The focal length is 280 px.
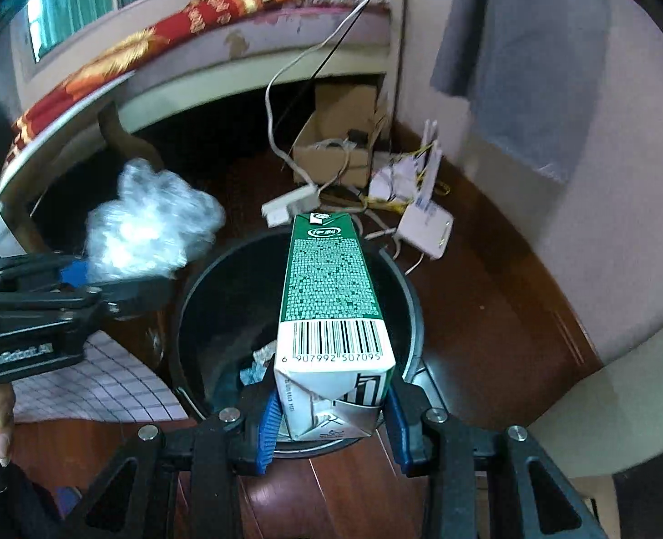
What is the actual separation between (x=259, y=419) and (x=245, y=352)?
35.3 cm

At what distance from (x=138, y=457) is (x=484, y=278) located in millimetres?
630

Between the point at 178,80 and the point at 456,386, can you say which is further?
the point at 178,80

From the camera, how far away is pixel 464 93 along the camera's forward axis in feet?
1.286

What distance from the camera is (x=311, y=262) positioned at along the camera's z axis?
12.8 cm

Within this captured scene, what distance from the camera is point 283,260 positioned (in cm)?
34.2

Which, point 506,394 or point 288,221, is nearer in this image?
point 506,394

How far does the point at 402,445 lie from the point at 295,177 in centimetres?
72.6

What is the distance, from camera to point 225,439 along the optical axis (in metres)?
0.063

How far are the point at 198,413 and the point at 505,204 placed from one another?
0.685m

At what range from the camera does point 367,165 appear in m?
0.674

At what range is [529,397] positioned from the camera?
1.271 feet

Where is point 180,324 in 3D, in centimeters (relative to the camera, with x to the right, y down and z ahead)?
(-15.0, 5.2, 24.4)

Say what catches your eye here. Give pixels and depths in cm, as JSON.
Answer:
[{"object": "milk carton", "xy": [332, 313], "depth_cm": 9.8}]

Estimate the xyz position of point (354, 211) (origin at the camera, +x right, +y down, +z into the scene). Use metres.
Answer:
(0.054, -0.139, 0.657)

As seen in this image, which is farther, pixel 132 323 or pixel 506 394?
pixel 506 394

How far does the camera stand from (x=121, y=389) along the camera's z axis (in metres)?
0.339

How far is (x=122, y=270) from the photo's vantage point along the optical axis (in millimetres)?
113
